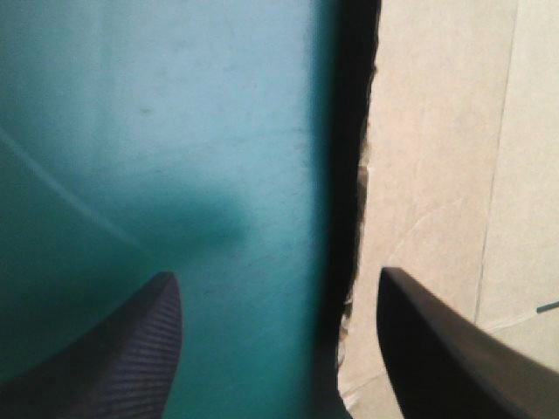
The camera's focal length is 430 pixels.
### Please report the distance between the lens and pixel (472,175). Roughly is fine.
21 cm

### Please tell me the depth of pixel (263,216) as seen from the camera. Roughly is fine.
16 cm

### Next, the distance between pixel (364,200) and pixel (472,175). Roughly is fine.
8 cm

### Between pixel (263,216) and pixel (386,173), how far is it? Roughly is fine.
6 cm

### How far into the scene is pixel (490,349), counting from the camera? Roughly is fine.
8 cm

